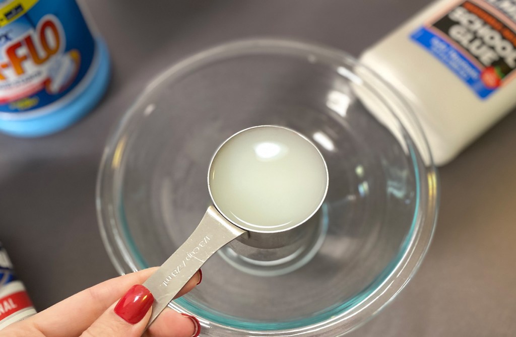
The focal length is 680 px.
is the white liquid in measuring cup at (267, 178) closer than 30 inches to the camera
Answer yes or no.
Answer:
yes
As seen in the photo, which lies farther from the camera: the measuring cup handle at (189, 258) or the point at (485, 77)?
Answer:
the point at (485, 77)
How far away does the clear glass bowl at (349, 212) sit from the point where this was shot?
Answer:
17.1 inches
How far is the metal measuring cup at (218, 238) from where the picture was taken?
Answer:
13.9 inches
With the point at (167, 115) as zero, what's the depth of the point at (127, 0)?
Answer:
2.8 inches
Need depth of the glass bowl rim at (382, 286) from the camera.
Answer:
15.0 inches
What's the z-distance of the point at (325, 23) from the camera?
Answer:
20.2 inches
